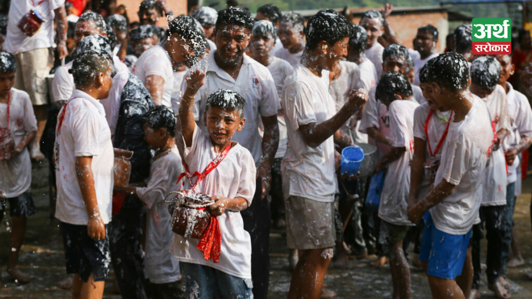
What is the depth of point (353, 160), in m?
4.617
